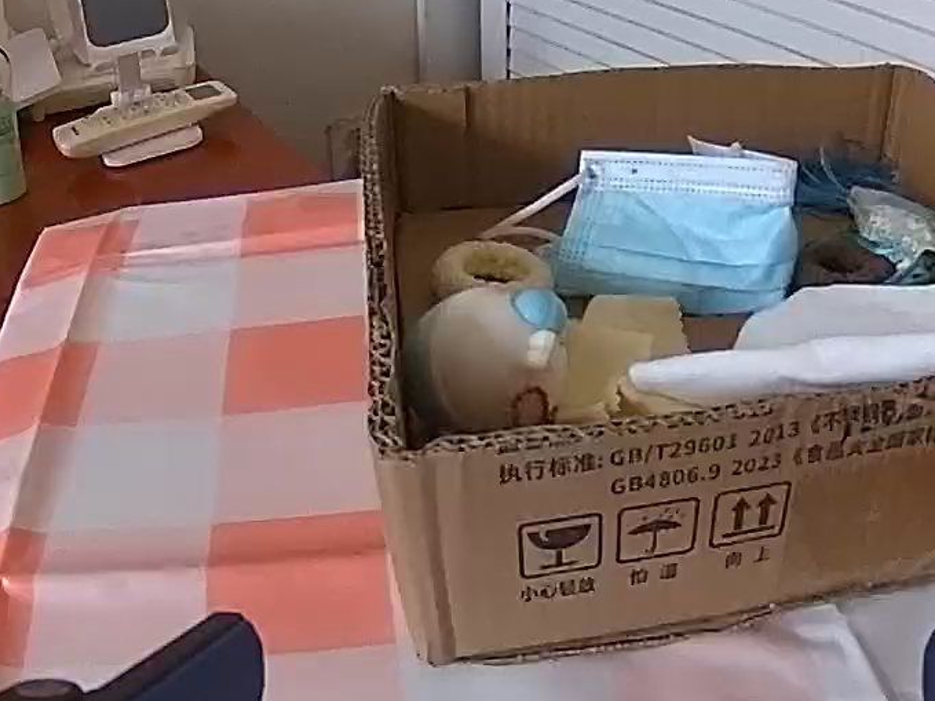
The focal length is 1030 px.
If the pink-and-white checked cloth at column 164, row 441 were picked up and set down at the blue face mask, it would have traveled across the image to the right.
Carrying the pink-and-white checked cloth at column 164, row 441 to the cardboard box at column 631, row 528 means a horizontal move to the right in the frame.
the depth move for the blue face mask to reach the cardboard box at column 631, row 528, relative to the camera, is closer
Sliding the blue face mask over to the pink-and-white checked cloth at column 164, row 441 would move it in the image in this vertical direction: down.
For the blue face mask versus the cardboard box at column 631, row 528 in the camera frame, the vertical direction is up.
